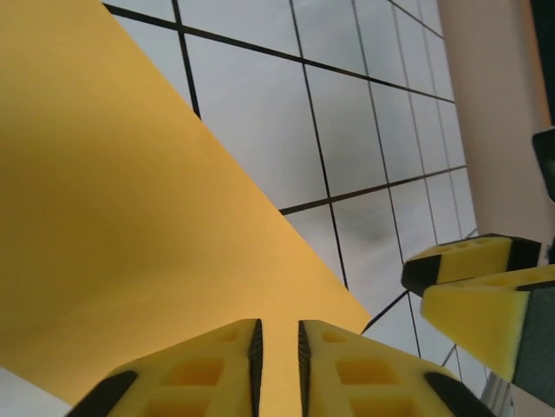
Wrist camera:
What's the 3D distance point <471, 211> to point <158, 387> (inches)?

22.1

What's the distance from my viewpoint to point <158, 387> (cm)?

6.0

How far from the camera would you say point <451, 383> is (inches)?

2.4

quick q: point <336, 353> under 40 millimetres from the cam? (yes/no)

No

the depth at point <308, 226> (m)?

0.223

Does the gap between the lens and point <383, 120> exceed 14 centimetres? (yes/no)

Yes

